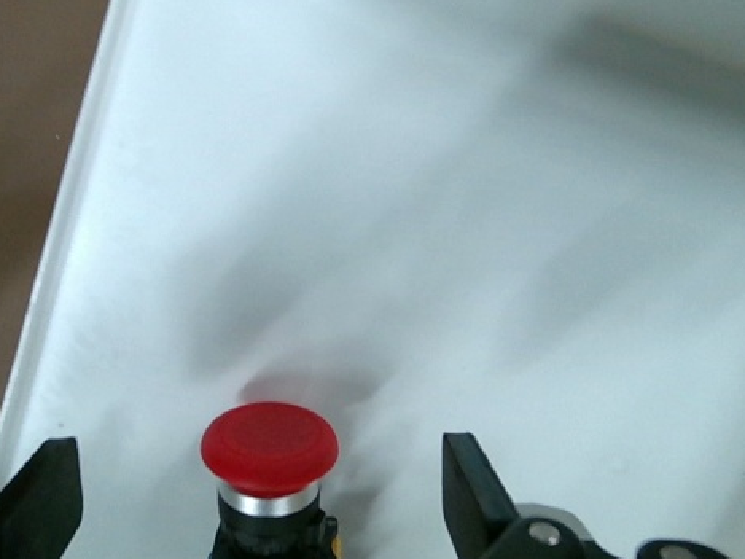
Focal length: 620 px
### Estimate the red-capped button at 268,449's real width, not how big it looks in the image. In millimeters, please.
39

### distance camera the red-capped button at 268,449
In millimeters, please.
172

